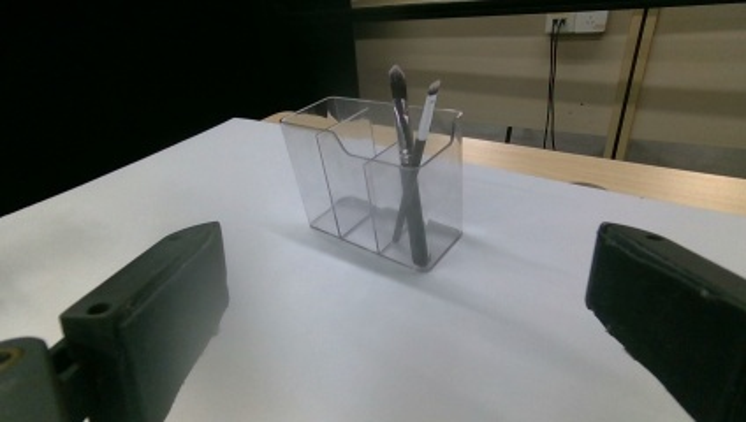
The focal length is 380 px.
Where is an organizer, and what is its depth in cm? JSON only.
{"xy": [387, 206], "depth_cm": 25.7}
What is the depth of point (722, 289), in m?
0.061
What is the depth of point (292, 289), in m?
0.278
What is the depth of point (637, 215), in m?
0.289
